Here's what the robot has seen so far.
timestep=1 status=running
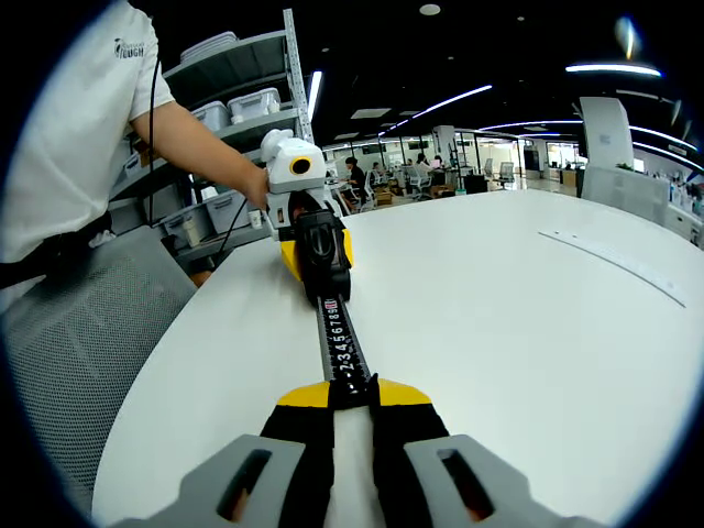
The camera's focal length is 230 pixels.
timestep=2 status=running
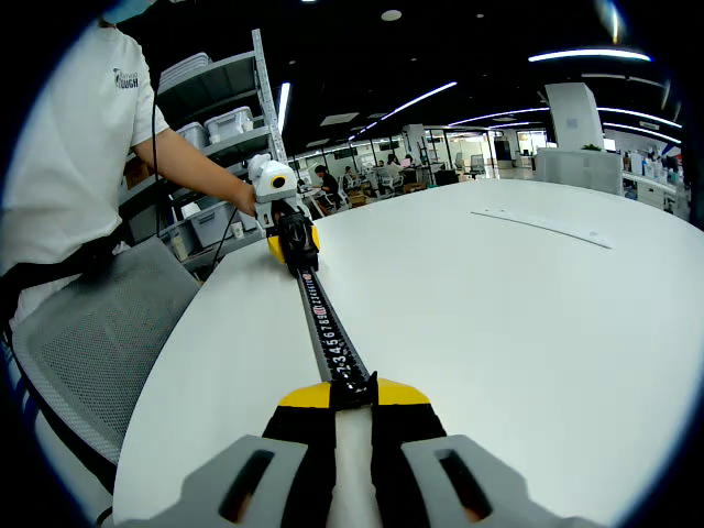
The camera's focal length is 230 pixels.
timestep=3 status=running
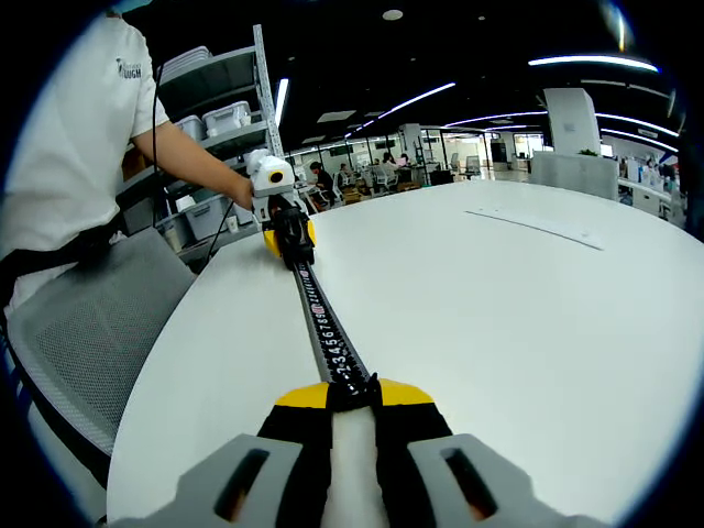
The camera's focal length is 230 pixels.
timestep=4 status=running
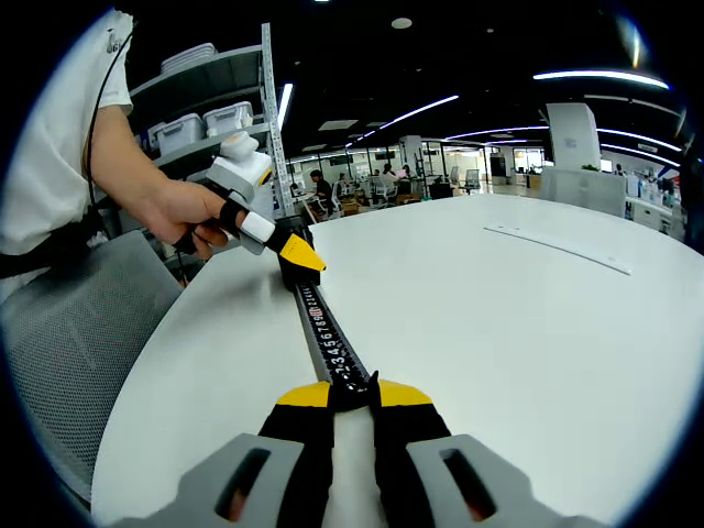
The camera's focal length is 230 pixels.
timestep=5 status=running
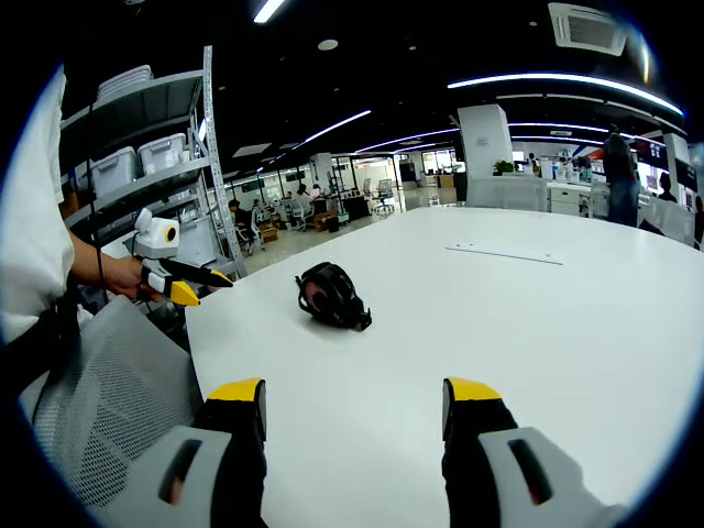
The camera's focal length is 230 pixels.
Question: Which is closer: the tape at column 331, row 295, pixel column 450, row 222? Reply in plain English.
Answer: The tape at column 331, row 295 is in front.

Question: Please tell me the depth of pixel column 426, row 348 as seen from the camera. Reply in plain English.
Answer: It's 25.1 cm away.

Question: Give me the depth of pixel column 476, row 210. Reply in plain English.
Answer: 92.1 cm or so.

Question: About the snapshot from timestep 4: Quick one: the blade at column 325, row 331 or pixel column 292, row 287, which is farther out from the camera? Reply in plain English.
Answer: The more distant is pixel column 292, row 287.

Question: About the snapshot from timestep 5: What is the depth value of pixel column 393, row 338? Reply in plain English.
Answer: Maybe 28.1 cm.

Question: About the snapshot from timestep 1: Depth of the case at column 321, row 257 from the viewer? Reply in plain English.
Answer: Maybe 20.6 cm.

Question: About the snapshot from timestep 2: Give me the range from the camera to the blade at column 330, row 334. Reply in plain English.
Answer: Estimated at 16.8 cm.

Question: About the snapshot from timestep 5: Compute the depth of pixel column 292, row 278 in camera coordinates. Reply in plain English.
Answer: I'd estimate 54.8 cm.

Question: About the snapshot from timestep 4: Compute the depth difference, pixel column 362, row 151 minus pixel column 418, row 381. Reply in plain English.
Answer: It's 522.2 cm farther away.

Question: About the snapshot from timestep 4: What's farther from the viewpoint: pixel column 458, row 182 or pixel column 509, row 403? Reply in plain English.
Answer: Pixel column 458, row 182 is further away.

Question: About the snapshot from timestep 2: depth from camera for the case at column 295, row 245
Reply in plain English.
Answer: Depth: 31.0 cm.

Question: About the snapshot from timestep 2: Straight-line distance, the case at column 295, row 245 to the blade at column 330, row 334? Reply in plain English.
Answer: Estimated: 17.6 cm.

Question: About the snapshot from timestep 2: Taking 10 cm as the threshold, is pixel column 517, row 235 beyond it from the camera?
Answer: yes

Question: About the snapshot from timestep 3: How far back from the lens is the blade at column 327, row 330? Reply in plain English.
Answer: That's 16.9 cm.

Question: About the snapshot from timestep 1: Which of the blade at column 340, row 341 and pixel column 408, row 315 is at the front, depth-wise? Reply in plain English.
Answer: Should be the blade at column 340, row 341.

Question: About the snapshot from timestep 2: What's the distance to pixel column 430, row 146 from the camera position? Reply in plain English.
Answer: The depth is 513.0 cm.

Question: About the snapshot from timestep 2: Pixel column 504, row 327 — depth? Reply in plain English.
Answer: Looks like 14.1 cm.

